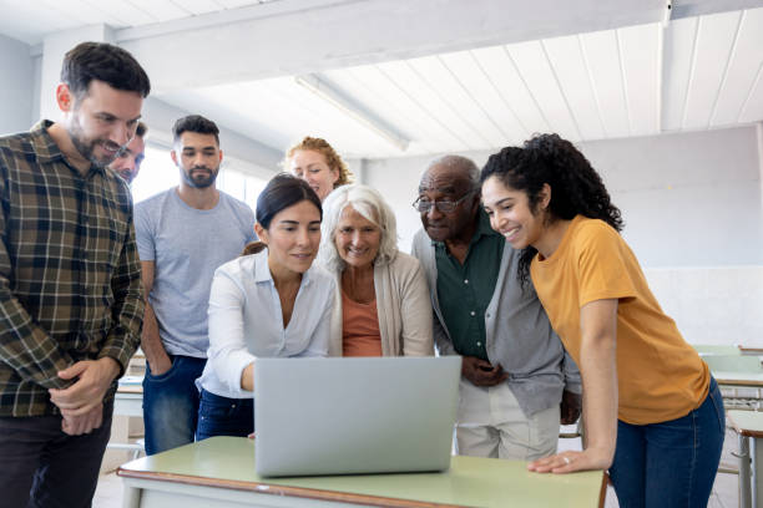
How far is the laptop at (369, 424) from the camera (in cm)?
102.2
